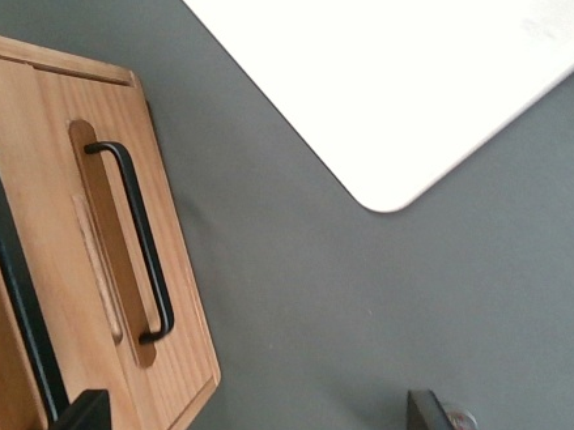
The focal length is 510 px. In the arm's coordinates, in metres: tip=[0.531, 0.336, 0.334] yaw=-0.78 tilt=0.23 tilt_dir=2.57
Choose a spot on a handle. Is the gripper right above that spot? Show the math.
Handle: at (123, 156)
Spot straight below the gripper: (356, 219)
Error right in the image ≈ -0.173 m
Error up in the image ≈ 0.068 m
Image right, in the arm's axes = (cos(yaw), sin(yaw)) = (cos(-0.78), sin(-0.78)) = (0.711, -0.703)
Image up, in the arm's axes = (-sin(yaw), cos(yaw)) = (0.703, 0.711)
Move = error right × image right + error up × image up = -0.173 × (0.711, -0.703) + 0.068 × (0.703, 0.711) = (-0.075, 0.170) m
Goal = tip + move = (0.531, 0.336) + (-0.075, 0.170) = (0.456, 0.506) m
Distance to move = √((-0.075)² + 0.170²) = 0.186 m
Lined up (within 0.02 m)? 0.186 ≥ 0.02, so no
